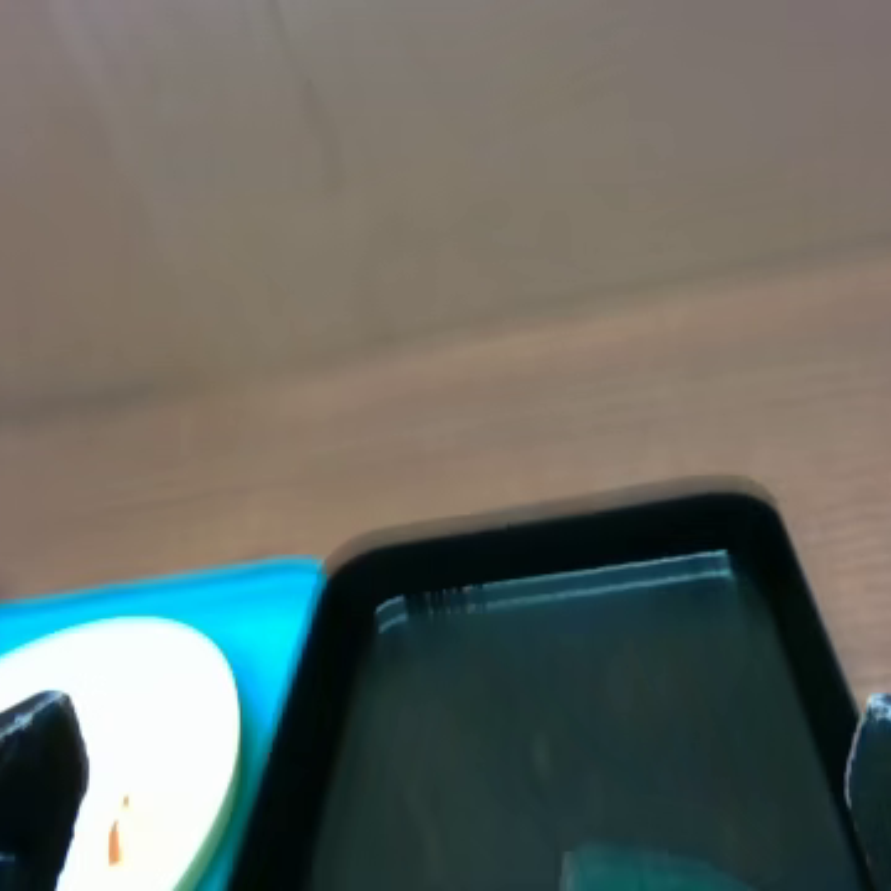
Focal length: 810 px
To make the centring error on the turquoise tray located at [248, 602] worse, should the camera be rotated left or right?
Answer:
right
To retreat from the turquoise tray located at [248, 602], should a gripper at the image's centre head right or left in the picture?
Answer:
right
